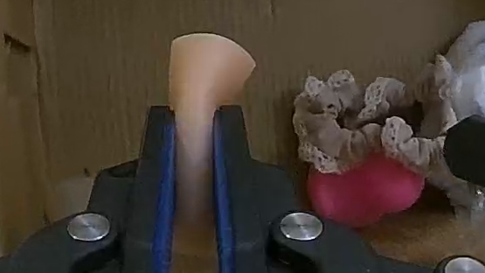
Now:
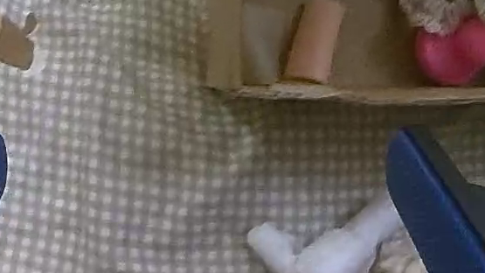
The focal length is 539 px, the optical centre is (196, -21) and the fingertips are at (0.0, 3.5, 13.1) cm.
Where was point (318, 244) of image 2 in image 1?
out of view
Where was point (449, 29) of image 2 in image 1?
[349, 167]
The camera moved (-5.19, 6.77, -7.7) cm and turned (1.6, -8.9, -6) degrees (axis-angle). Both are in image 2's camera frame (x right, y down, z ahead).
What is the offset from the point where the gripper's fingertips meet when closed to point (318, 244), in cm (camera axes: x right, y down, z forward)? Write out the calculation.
In image 1: out of view, so can't triangulate
Depth by eye ≈ 21.1 cm
Right of the camera ≈ 5.3 cm
Down from the camera ≈ 11.6 cm
From the fingertips = (right, down, depth) - fingertips = (5.3, 11.6, 21.1) - (0.0, 3.5, 13.1) = (5.3, 8.1, 8.0) cm
Between the fingers? no
